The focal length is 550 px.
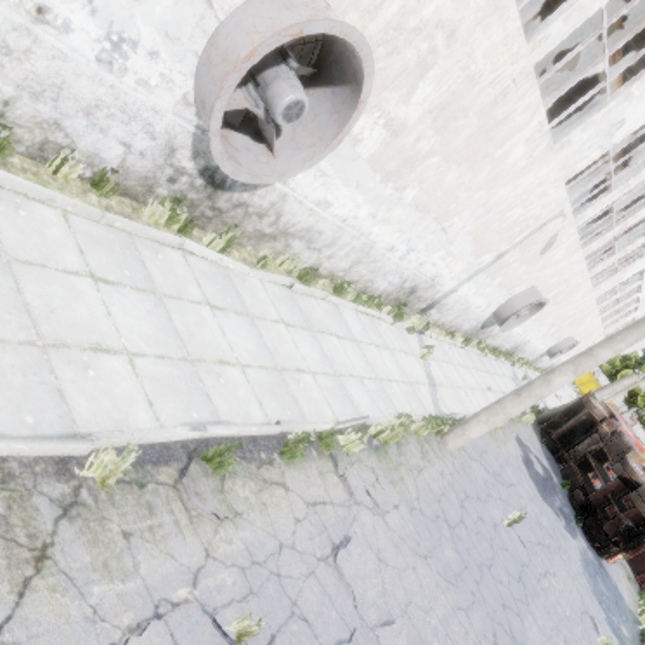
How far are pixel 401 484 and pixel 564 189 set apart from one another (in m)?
10.1

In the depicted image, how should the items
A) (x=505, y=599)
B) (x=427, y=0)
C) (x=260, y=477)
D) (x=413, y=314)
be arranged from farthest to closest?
(x=413, y=314) → (x=505, y=599) → (x=427, y=0) → (x=260, y=477)

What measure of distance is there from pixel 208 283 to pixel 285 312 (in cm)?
199

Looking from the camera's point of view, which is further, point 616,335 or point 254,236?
point 616,335

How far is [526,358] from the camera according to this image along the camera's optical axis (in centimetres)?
3736

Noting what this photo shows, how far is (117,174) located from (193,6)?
87.9 inches

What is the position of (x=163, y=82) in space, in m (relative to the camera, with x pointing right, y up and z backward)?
(-1.83, 2.68, -6.82)

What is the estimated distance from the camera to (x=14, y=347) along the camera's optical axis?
465 cm

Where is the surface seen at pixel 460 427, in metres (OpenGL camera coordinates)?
(3.16, -2.47, -12.69)

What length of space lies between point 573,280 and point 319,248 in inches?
668

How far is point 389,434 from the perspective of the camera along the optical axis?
9.85 m

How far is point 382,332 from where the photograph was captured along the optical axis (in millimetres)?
14420

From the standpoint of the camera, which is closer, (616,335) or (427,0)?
(427,0)

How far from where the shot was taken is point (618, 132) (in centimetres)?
1435

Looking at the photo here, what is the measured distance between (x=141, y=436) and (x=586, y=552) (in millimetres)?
18535

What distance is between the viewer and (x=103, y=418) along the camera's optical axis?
4.91m

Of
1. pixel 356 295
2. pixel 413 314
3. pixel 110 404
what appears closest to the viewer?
pixel 110 404

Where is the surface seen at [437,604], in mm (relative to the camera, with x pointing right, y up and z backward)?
(1715, -4175, -7721)

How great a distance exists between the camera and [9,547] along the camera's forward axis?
347cm

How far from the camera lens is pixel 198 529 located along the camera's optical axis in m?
4.94

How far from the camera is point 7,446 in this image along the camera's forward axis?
382 cm

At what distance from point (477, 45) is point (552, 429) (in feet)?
69.2

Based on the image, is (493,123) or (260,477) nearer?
(260,477)
